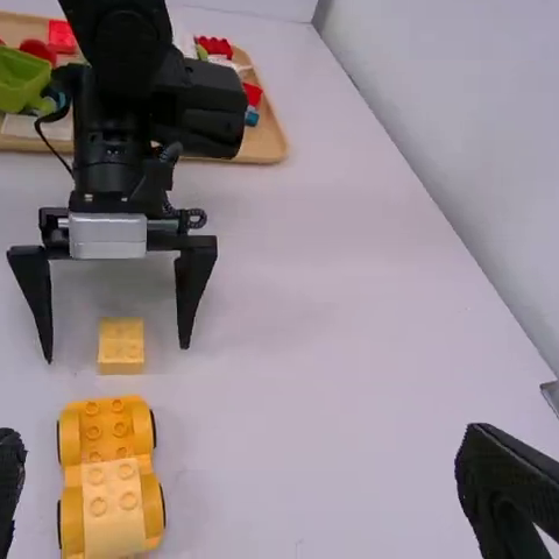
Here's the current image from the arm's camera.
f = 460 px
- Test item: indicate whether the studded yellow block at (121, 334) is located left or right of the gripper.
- Confirmed: left.
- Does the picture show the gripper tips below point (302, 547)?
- No.
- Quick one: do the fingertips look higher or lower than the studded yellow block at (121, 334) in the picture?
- The fingertips are lower in the picture.
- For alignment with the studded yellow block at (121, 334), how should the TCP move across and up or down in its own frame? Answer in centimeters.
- Move the gripper 9.0 cm left and 10.8 cm down.
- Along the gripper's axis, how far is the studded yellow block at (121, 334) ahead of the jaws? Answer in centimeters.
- 21.8 cm from the fingertips.
